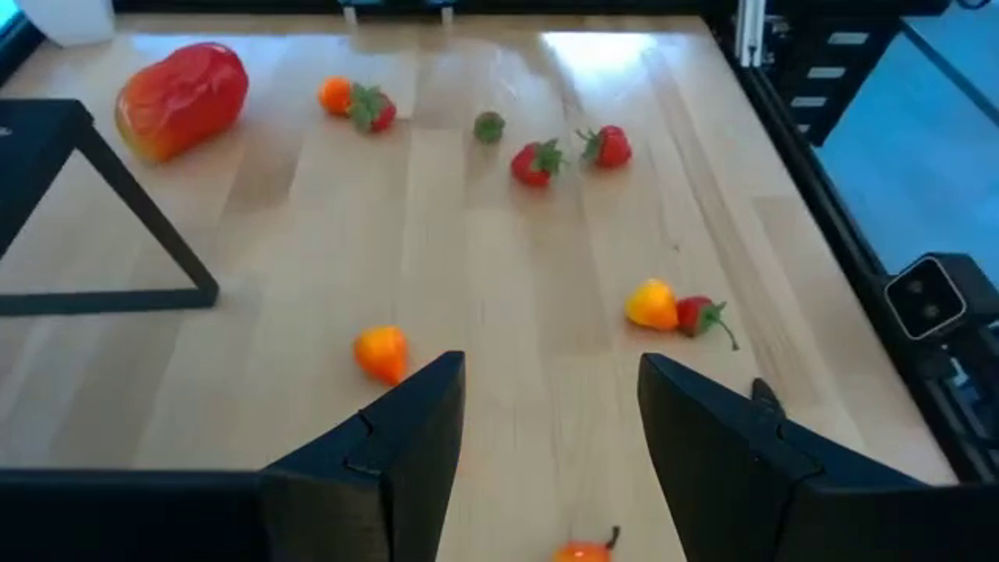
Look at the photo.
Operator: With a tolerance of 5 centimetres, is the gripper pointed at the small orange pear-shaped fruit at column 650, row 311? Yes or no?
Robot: No
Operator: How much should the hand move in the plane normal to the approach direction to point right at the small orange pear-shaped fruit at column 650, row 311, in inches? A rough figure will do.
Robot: Right 3 inches / down 3 inches
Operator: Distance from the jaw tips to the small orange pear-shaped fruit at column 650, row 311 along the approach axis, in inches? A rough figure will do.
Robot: Approx. 8 inches
